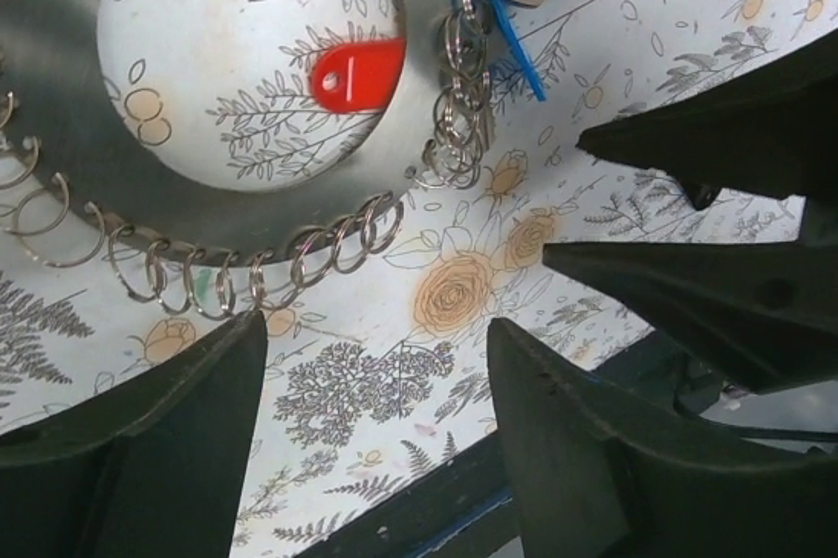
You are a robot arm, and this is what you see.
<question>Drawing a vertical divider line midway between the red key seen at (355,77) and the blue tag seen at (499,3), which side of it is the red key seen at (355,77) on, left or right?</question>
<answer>left</answer>
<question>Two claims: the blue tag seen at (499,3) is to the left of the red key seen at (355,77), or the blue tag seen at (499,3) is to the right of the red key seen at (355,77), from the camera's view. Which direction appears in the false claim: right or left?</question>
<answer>left</answer>
